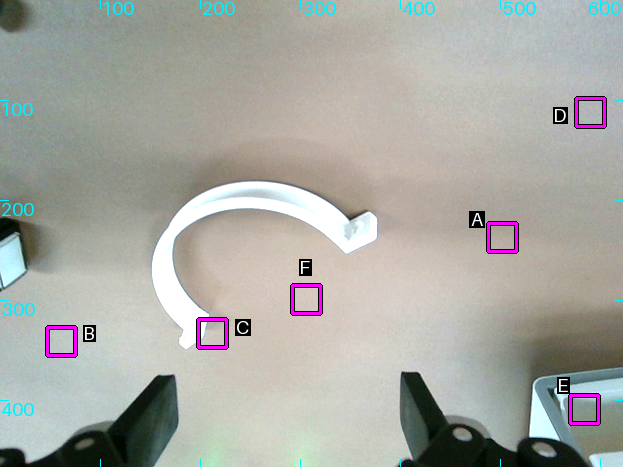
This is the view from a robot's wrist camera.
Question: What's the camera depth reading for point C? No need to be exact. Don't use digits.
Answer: thirty-five centimetres

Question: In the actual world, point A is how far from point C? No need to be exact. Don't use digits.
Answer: twenty-six centimetres

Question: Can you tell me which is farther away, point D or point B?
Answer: point B

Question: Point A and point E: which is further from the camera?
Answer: point E

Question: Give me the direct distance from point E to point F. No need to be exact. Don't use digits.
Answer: thirty centimetres

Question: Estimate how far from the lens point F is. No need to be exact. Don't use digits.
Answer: thirty-two centimetres

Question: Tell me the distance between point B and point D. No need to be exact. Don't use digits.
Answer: forty-seven centimetres

